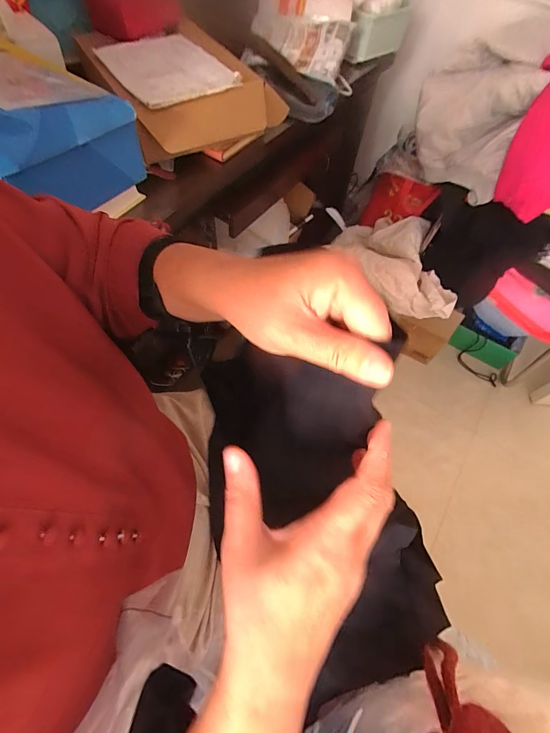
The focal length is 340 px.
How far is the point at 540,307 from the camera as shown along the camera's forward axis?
3.344ft

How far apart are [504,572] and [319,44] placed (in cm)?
160.1

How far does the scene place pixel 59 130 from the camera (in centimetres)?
42.3

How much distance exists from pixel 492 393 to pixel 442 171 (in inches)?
34.54

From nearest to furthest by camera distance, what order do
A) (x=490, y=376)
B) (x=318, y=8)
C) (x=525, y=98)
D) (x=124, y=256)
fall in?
(x=124, y=256)
(x=525, y=98)
(x=318, y=8)
(x=490, y=376)

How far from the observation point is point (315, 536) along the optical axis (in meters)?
0.197

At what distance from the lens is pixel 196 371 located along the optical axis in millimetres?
1043

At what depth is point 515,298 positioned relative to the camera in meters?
1.040

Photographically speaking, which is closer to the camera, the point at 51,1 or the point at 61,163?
the point at 61,163

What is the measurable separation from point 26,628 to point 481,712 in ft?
1.256

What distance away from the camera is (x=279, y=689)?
0.597 ft

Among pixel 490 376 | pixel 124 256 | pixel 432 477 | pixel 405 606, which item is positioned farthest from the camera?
pixel 490 376

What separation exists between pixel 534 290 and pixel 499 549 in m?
0.814

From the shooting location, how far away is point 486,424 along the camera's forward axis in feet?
4.453

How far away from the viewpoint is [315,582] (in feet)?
0.619

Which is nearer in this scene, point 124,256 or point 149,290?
point 149,290

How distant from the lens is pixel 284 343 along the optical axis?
0.199 metres

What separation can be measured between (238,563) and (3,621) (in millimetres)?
128

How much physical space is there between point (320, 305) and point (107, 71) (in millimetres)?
776

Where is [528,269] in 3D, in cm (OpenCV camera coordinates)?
(74.2, -28.5, 99.8)

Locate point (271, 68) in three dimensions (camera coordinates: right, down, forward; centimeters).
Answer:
(-0.8, -78.9, 90.2)

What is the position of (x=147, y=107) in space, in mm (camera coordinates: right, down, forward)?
(-217, -439, 578)

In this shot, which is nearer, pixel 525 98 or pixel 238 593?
pixel 238 593
